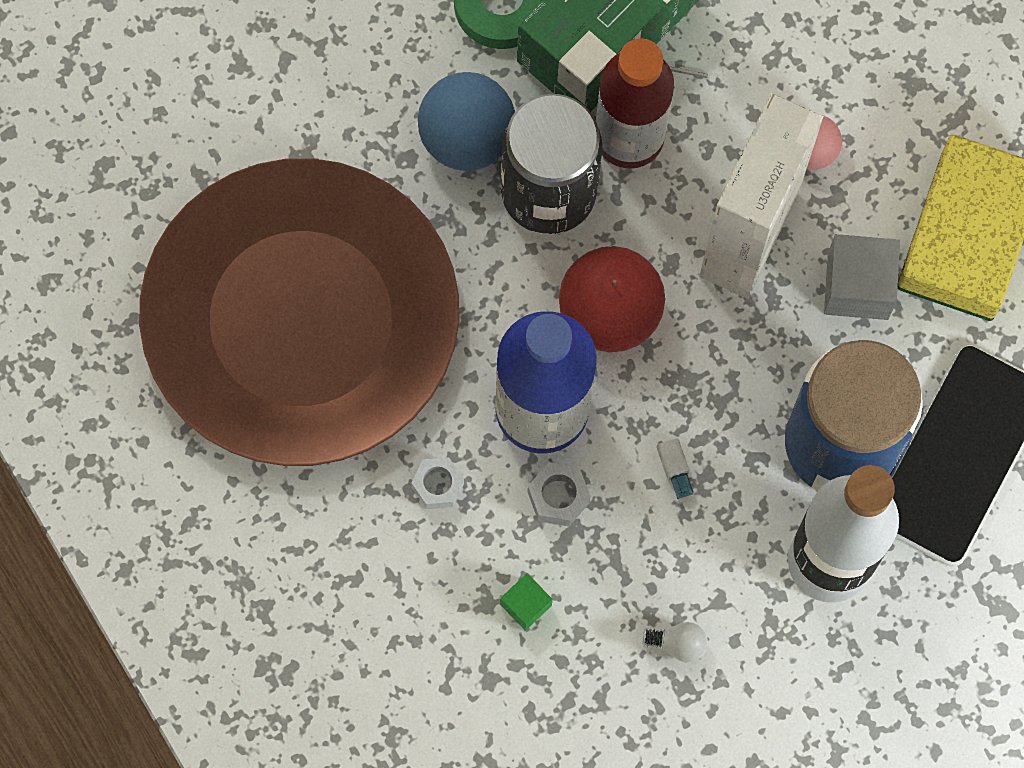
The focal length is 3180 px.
Depth of the plate at (299, 312) from the viewer?
A) 2.3 metres
B) 1.3 metres
=> A) 2.3 metres
For this image, determine the depth of the bulb at (679, 641).
A) 2.2 metres
B) 0.3 metres
C) 1.2 metres
D) 0.6 metres
=> A) 2.2 metres
How far away does the ball at (465, 120) sit from the point where this was shot?
A) 1.3 metres
B) 2.2 metres
=> B) 2.2 metres
Please tell me the depth of the phone at (960, 455) as seen from the camera.
A) 3.4 metres
B) 5.0 metres
C) 7.5 metres
D) 2.2 metres
=> D) 2.2 metres
